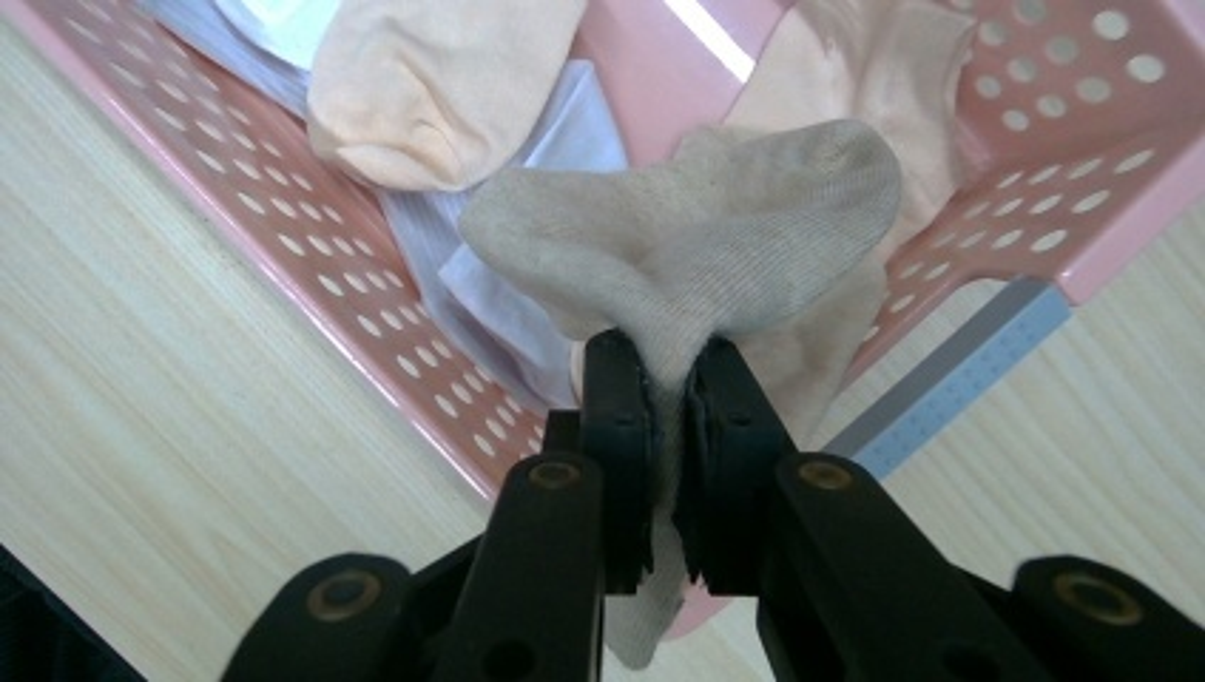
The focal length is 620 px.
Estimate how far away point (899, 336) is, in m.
0.191
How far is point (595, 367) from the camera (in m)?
0.097
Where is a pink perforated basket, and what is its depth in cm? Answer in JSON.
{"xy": [1081, 95], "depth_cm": 18.3}
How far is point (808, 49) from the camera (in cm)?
22.2
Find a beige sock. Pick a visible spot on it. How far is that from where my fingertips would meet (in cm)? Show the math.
Where the fingertips would meet: pixel (650, 376), depth ≈ 11.2 cm
Beige sock: pixel (436, 69), depth ≈ 20.5 cm
Forward = object depth − fingertip depth = 20.5 − 11.2 = 9.3 cm
Right of the fingertips ≈ -6.4 cm
Down from the fingertips ≈ -9.7 cm
Total distance = √(forward² + right² + down²) = √(9.3² + (-6.4)² + (-9.7)²) = 14.9 cm
